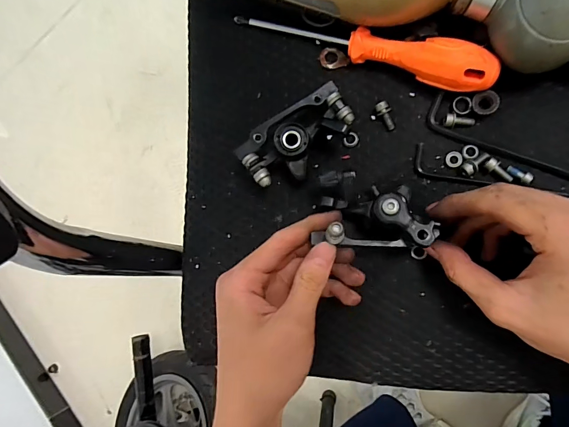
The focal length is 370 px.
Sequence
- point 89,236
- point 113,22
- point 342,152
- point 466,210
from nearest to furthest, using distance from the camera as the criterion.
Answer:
point 466,210, point 89,236, point 342,152, point 113,22

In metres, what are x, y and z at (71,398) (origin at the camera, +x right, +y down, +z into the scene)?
(-0.476, 0.419, 0.881)

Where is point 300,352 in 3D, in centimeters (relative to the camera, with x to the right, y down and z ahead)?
(1.0, 8.2, 21.5)

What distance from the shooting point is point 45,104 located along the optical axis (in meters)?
0.894

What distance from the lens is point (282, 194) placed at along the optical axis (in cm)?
28.7

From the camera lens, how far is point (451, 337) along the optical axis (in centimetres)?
25.1

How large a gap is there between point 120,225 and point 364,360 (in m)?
0.776

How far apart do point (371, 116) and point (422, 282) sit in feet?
0.431

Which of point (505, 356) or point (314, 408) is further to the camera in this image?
point (314, 408)

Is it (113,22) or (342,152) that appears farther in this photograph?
(113,22)

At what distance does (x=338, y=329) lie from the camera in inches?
10.73

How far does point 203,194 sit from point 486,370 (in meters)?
0.251

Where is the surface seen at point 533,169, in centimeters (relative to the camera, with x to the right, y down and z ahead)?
(17.7, -3.1, 24.3)

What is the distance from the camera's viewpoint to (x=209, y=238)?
30.3 centimetres

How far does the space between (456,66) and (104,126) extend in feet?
2.757

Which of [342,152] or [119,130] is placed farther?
[119,130]

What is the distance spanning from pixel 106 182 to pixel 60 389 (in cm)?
48.3

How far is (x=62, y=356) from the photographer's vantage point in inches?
36.13

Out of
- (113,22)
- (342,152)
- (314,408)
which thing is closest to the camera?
(342,152)

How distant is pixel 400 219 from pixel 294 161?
3.41 inches

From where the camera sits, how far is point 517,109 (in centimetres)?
25.1

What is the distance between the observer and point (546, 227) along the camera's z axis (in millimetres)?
171

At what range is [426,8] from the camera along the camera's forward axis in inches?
9.26
